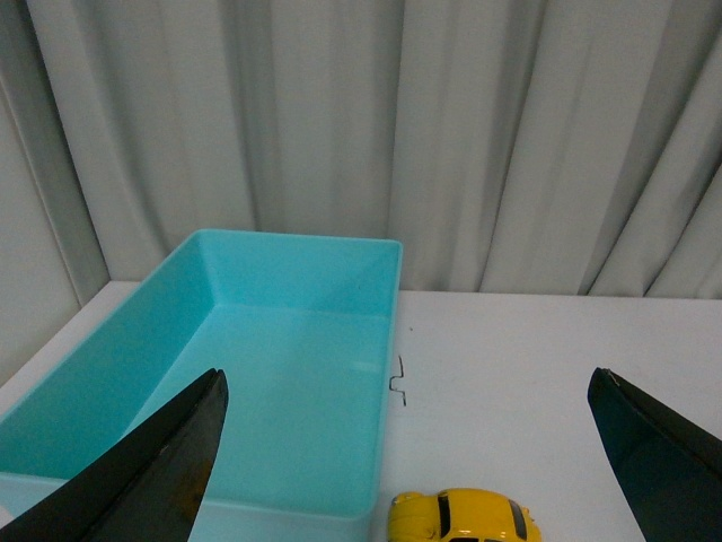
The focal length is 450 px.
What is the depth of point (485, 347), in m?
0.511
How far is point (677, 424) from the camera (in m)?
0.080
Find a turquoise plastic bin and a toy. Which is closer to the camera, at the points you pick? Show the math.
Turquoise plastic bin: at (291, 313), depth ≈ 55.4 cm
Toy: at (452, 514), depth ≈ 30.1 cm
Compare the depths: 30.1 < 55.4
Closer: toy
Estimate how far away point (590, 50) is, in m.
0.419
